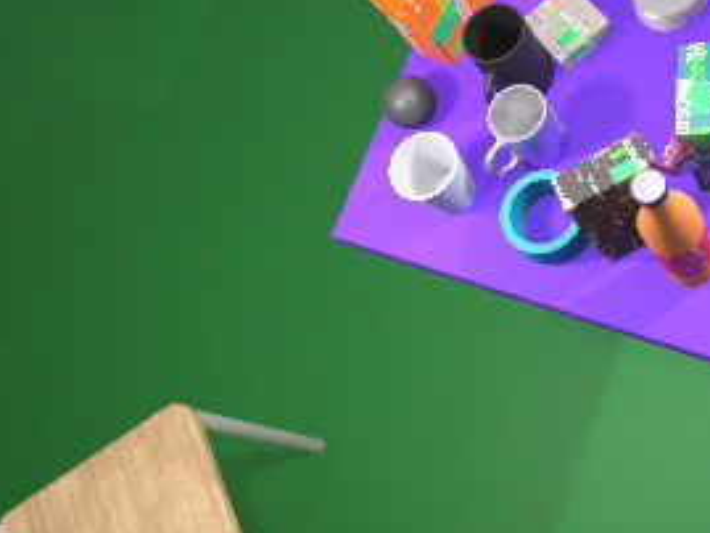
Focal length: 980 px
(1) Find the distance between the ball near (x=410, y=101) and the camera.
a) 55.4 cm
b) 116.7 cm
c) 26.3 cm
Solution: b
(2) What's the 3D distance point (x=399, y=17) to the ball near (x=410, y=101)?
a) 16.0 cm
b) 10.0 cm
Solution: b
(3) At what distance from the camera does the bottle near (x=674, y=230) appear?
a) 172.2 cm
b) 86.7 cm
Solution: b
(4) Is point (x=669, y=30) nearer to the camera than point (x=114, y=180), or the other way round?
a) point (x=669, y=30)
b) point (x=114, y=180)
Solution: a
